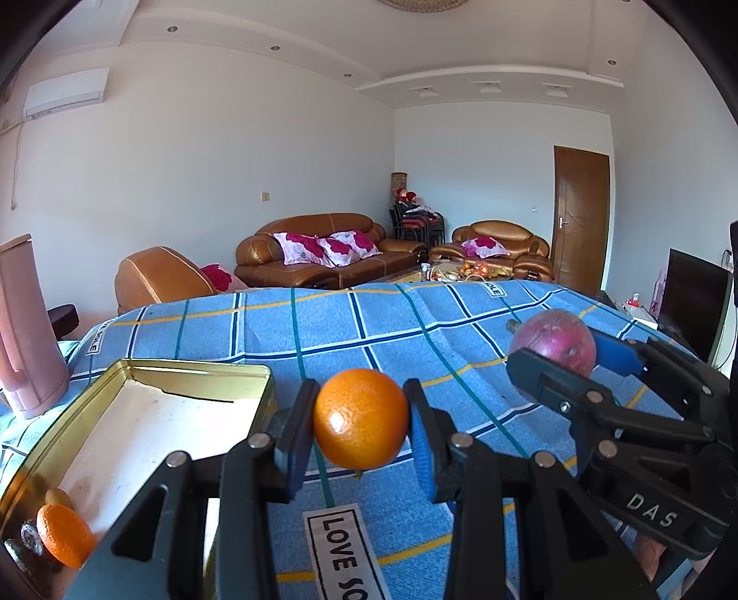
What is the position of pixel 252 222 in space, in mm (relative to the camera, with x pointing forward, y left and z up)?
(2533, 1065, 921)

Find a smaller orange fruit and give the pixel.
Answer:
[65,536]

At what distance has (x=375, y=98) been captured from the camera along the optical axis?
3.374m

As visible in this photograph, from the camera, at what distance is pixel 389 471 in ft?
0.598

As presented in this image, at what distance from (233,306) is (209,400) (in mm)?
142

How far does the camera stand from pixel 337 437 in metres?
0.087

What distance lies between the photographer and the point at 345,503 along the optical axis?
0.515 ft

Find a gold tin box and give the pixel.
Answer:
(258, 383)

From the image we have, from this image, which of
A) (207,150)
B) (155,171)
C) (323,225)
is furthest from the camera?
(323,225)

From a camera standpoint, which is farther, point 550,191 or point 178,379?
point 550,191

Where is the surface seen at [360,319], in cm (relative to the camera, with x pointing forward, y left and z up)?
(34.3, 0.1, -0.5)

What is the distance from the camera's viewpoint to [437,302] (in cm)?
38.2

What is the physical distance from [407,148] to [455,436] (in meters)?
4.777

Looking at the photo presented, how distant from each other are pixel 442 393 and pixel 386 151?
4.530 metres

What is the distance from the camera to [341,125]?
308.5 centimetres

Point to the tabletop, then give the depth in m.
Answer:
[369,333], 0.335 m

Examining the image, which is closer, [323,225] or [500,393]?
[500,393]

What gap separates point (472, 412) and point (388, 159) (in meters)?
4.559

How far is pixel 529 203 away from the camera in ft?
10.533

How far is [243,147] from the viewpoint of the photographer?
86.45 inches
